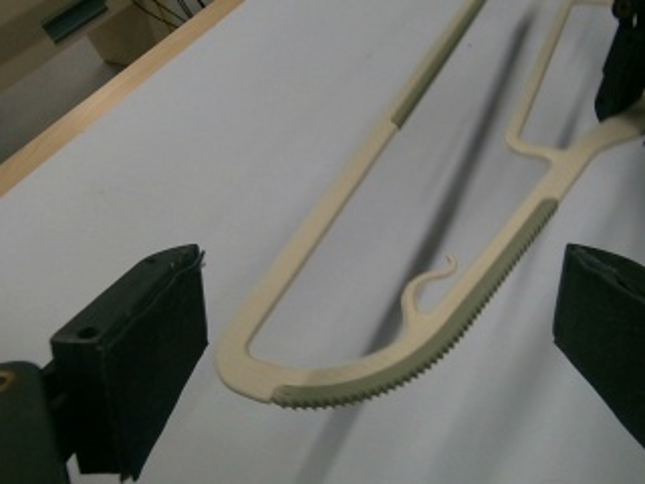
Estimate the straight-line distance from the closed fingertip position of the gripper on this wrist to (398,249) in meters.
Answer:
0.156

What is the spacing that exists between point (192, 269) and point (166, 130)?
1.149 feet

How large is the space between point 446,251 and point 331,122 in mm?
158

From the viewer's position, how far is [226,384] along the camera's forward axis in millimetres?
233

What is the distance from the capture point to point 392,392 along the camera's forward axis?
0.212 m

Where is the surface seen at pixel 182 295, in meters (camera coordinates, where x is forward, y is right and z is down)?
(0.086, -0.027, 0.010)

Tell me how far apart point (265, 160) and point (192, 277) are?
26.6 centimetres

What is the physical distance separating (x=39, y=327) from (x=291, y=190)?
19.0 centimetres

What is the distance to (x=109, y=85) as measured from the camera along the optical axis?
1.719 ft

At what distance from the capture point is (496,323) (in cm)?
22.3

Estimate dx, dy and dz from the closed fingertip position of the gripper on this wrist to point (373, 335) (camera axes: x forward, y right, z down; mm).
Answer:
(121, 15, 43)

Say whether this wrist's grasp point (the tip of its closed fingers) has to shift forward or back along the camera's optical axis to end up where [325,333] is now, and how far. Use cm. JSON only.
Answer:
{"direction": "forward", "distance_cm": 12.9}

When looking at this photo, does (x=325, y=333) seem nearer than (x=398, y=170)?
Yes

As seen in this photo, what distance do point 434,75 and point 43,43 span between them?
4.497 feet

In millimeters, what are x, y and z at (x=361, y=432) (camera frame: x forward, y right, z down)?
(206, 19, 90)

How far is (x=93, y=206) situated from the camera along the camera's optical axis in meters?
0.357

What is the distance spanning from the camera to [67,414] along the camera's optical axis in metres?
0.065

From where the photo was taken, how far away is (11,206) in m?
0.381

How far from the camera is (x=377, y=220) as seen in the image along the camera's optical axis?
11.12 inches

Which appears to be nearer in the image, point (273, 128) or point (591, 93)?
point (591, 93)

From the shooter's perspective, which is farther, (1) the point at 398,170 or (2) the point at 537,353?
(1) the point at 398,170

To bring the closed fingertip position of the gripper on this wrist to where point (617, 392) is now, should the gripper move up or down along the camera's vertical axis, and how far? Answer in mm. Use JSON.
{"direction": "down", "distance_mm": 20}

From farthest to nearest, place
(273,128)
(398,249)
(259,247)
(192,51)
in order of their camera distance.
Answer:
1. (192,51)
2. (273,128)
3. (259,247)
4. (398,249)

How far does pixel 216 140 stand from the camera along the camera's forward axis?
0.376m

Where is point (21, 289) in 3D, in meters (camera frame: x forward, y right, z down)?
(0.316, -0.215, 0.034)

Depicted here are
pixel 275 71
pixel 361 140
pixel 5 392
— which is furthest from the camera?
pixel 275 71

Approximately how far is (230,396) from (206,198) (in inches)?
6.19
